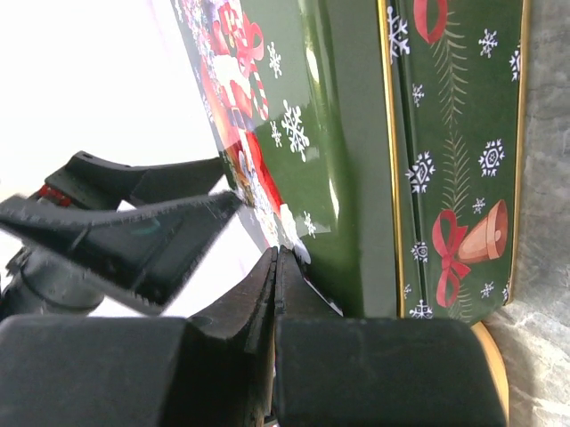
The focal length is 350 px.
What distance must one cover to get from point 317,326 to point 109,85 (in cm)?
73.5

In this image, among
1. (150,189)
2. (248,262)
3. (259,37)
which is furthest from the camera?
(248,262)

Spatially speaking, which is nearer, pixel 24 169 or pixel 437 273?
pixel 437 273

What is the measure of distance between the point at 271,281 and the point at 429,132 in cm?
6.0

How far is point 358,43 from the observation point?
0.237 ft

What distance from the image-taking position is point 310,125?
8.5 centimetres

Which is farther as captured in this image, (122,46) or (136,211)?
(122,46)

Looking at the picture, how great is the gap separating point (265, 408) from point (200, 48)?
0.518 feet

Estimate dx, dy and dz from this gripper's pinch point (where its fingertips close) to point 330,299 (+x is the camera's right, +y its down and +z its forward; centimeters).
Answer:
(1.8, 1.0, -3.5)

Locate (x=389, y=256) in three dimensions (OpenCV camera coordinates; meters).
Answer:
(0.027, 0.012, 0.096)

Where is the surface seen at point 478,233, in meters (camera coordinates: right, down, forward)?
(0.059, 0.007, 0.109)

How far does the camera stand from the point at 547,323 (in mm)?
122

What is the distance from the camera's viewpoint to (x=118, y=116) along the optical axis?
660 mm

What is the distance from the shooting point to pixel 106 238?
0.654 feet

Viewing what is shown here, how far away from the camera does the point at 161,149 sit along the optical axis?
0.71m

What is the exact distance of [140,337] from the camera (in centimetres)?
3.3

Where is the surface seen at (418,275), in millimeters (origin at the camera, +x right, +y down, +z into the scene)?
(38, 19, 103)

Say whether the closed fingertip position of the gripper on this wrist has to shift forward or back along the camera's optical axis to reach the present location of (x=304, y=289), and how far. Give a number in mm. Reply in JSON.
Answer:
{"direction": "back", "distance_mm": 53}

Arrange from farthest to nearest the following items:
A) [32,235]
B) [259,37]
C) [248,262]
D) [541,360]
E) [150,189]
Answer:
[248,262] > [150,189] > [32,235] > [541,360] > [259,37]

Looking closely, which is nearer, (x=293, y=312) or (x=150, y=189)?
(x=293, y=312)

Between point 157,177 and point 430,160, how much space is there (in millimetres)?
249

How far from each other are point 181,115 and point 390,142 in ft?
2.27

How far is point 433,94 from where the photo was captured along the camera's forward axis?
8.4 centimetres

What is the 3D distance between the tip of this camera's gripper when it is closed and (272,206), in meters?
0.02

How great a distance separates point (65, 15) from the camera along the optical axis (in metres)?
0.58

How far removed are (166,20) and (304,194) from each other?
56.8 centimetres

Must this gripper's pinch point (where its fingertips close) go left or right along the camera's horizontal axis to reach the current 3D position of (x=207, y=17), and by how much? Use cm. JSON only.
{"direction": "left", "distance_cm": 2.8}
